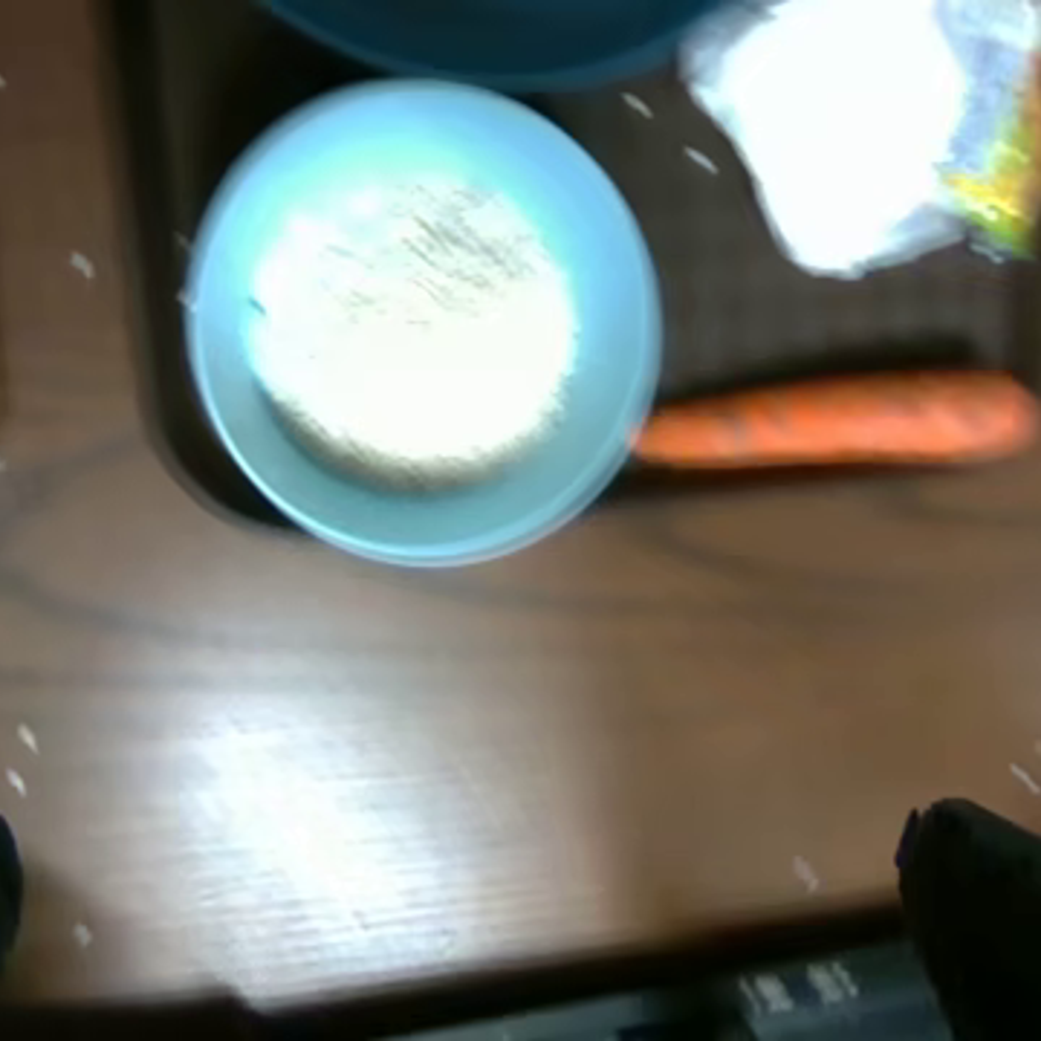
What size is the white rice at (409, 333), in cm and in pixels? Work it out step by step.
Physical size ≈ 9.5 cm
Edge pixels: (253, 333), (576, 333)
Apparent size = 576 - 253 = 323 px
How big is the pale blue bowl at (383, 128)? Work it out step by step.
Physical size ≈ 12.5 cm
Edge pixels: (250, 148), (597, 496)
Apparent size = sqrt((597 - 250)^2 + (496 - 148)^2) = 491 px
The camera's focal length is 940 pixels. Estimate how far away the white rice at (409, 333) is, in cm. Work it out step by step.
Depth = focal length * physical size / apparent size = 940 * 9.5 / 323 = 27.6 cm
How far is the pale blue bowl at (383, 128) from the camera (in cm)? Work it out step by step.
Depth = focal length * physical size / apparent size = 940 * 12.5 / 491 = 23.9 cm
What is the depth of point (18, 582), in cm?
27.6
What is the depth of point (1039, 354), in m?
0.327
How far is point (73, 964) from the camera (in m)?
0.297
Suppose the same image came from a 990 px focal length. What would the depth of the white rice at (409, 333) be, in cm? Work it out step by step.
Depth = focal length * physical size / apparent size = 990 * 9.5 / 323 = 29.1 cm
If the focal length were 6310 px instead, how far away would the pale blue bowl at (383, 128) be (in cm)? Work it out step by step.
Depth = focal length * physical size / apparent size = 6310 * 12.5 / 491 = 160.6 cm
